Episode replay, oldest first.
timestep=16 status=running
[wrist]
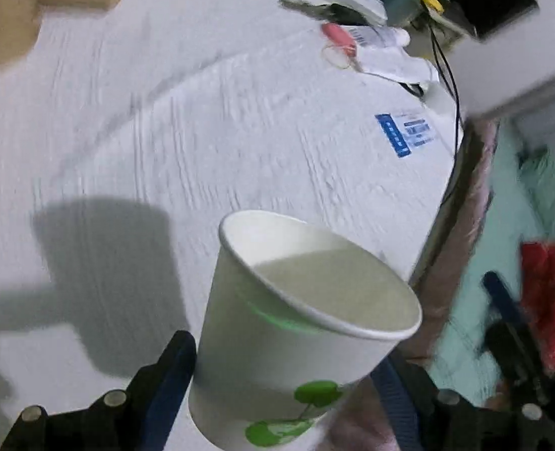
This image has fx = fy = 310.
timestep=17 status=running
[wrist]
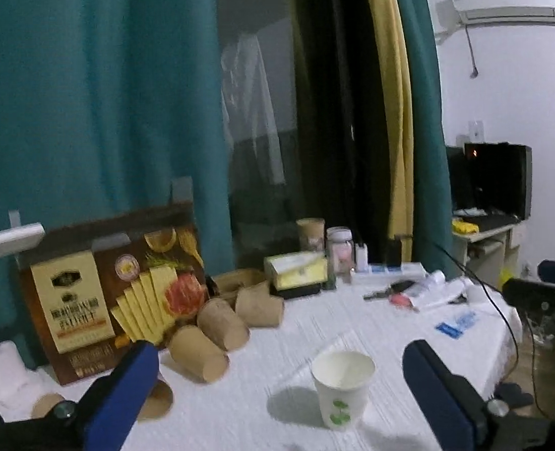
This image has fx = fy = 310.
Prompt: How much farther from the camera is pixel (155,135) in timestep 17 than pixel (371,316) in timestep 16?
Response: 50 centimetres

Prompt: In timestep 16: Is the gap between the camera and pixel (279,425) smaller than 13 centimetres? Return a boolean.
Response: true

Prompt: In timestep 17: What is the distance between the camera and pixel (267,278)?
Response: approx. 72 centimetres

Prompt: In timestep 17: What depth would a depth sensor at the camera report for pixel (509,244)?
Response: approx. 142 centimetres

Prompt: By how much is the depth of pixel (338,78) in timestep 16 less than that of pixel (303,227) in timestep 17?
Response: 51 centimetres

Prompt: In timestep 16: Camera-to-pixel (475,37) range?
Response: approx. 110 centimetres

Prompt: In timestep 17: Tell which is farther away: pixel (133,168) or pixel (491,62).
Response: pixel (491,62)

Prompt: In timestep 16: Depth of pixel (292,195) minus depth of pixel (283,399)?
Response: approx. 16 centimetres

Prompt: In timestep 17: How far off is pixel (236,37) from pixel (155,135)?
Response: approx. 133 centimetres

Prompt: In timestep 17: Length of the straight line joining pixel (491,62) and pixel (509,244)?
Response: approx. 132 centimetres

